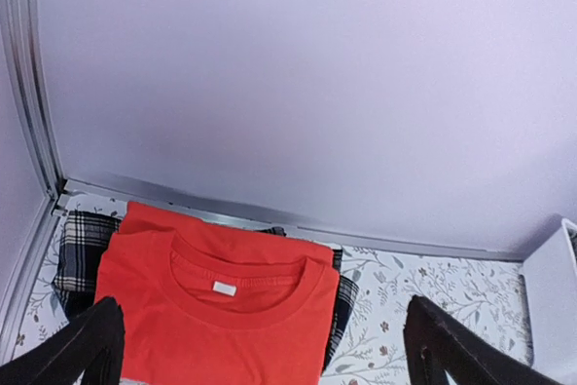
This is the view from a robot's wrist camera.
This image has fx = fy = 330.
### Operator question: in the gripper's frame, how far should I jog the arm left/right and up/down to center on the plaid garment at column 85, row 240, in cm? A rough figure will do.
Move the gripper 22 cm left and 16 cm down.

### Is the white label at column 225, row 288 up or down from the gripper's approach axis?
In the gripper's own frame, the vertical direction toward the white label at column 225, row 288 is down.

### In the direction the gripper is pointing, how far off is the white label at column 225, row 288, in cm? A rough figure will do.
19 cm in the pointing direction.

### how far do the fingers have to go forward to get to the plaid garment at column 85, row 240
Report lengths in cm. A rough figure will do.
21 cm along the approach axis.

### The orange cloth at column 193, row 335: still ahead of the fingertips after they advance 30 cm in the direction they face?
no

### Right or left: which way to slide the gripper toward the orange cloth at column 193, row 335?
left

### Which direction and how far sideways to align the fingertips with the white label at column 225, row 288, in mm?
Estimate: 45 mm left.

